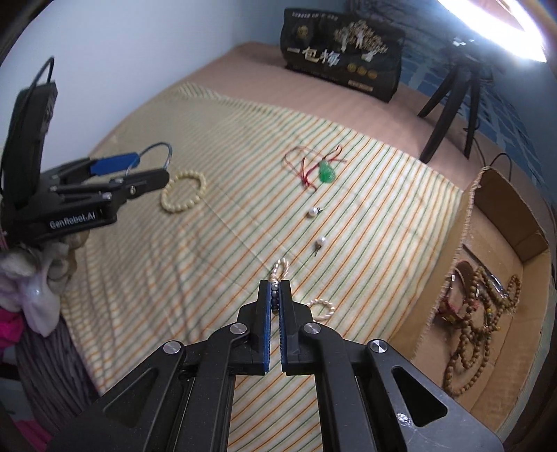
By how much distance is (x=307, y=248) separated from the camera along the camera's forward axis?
0.19m

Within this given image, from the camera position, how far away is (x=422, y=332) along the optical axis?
9.5cm

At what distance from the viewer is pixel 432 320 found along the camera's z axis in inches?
5.51

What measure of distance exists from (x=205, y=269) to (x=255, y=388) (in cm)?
11.7

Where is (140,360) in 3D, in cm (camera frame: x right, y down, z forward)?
(-13.5, 13.0, 15.6)

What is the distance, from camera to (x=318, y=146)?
0.804ft

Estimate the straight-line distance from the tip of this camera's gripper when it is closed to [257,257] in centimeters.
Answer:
6.6

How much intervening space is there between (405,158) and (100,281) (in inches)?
16.37

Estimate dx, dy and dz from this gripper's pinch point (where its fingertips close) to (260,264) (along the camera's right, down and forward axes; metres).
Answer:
(-0.013, -0.007, 0.059)

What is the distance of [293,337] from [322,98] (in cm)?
34.9

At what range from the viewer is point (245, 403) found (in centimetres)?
13.6

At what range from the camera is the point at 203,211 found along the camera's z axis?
0.22 m

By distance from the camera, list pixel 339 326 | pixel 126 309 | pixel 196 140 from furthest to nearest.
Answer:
pixel 196 140
pixel 126 309
pixel 339 326

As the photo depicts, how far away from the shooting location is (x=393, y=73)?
9.38 inches

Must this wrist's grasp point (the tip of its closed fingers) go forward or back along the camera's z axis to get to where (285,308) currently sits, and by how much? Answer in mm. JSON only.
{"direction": "back", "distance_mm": 35}

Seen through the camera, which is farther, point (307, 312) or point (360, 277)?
point (360, 277)

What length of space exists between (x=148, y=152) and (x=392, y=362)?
365 mm

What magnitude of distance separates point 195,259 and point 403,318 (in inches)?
7.90

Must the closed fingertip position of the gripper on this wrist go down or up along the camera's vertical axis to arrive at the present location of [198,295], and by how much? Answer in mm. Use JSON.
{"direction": "down", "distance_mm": 22}

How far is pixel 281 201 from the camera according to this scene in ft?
0.70

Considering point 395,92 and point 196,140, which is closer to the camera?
point 196,140

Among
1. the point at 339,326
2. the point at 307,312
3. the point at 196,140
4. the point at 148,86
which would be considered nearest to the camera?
the point at 307,312

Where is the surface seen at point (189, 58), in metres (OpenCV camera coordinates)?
(-0.212, -0.433, 0.377)

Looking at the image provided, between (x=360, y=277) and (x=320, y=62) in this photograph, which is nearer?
(x=360, y=277)

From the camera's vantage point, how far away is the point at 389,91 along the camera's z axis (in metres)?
0.27

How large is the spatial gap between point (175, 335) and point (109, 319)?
97 millimetres

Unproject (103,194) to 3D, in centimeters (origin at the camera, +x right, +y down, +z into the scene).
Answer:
(-10.6, -2.3, 10.1)
